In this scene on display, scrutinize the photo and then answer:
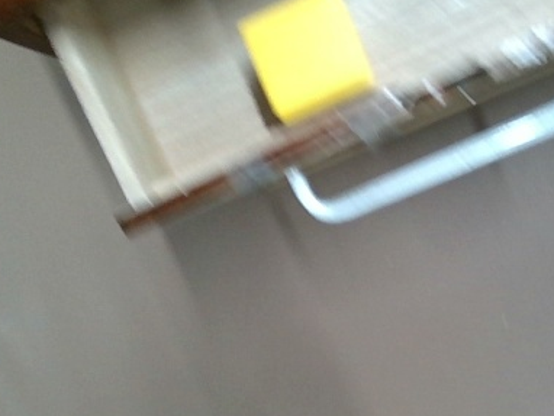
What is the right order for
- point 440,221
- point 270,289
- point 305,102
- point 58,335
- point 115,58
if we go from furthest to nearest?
point 58,335
point 270,289
point 440,221
point 115,58
point 305,102

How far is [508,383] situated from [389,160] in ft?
0.671

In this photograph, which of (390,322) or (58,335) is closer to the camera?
(390,322)

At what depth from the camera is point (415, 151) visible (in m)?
0.430

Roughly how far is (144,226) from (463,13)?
202mm

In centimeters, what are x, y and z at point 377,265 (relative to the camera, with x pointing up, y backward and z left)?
(-4.6, -44.1, -8.1)

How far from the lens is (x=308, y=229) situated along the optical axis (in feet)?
1.475

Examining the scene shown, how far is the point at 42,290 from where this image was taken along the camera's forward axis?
49.5 centimetres

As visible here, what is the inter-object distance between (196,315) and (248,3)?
0.255 m

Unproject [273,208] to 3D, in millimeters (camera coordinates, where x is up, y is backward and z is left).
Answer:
(0, -454, 2)

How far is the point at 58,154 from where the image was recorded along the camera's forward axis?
484mm

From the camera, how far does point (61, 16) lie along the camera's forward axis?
295 millimetres

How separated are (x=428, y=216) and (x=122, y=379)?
29.0 centimetres

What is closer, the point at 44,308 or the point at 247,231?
the point at 247,231

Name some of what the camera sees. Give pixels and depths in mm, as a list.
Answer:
- handle (466,152): 281 mm
- block (306,54): 273 mm

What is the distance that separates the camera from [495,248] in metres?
0.422

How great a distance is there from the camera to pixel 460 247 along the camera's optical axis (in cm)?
42.7

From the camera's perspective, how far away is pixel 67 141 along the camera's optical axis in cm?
48.2
